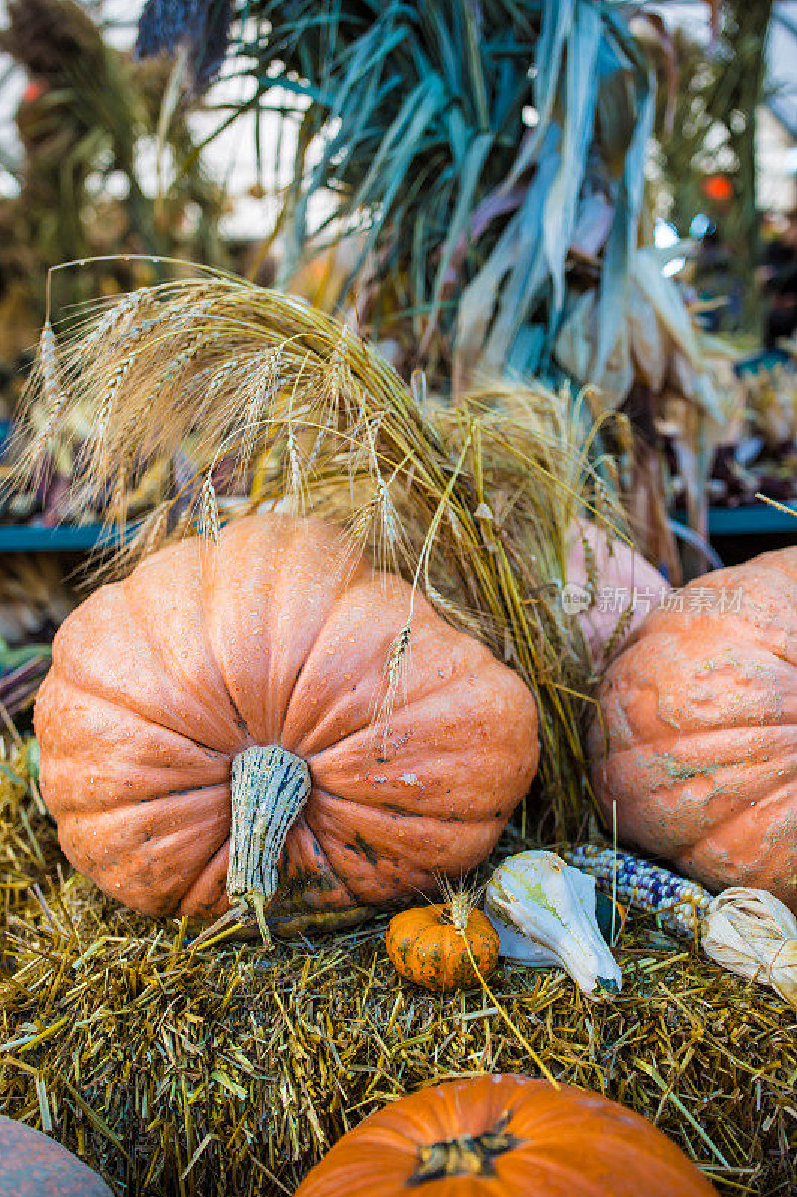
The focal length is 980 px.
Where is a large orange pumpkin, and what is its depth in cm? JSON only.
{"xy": [278, 730], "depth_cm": 77.8}
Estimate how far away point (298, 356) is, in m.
0.811
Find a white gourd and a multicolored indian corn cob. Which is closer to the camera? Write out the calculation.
White gourd: pixel (552, 920), depth ≈ 74.0 cm
Multicolored indian corn cob: pixel (643, 885), depth ≈ 81.4 cm
Depths: 74.0 < 81.4
Closer to the camera: white gourd
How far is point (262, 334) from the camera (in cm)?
81.4
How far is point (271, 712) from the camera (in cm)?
76.9
